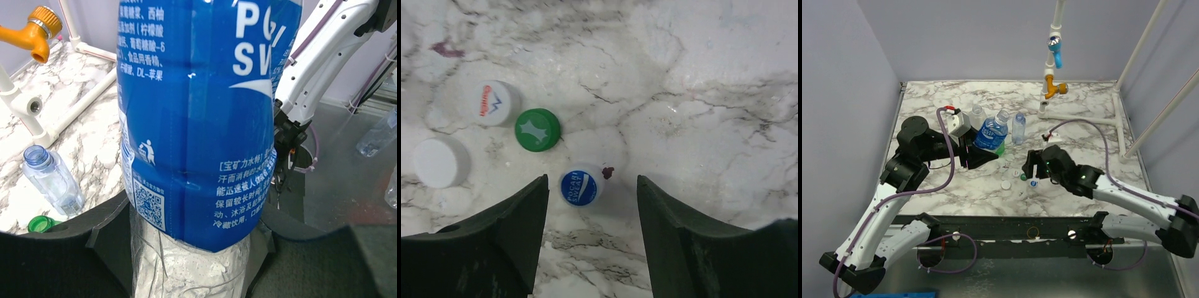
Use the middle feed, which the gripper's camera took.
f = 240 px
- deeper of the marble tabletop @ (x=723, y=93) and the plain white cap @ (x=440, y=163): The plain white cap
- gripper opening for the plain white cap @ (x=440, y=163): 43 millimetres
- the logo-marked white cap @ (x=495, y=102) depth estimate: 163 millimetres
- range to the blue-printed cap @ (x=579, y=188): 156 millimetres
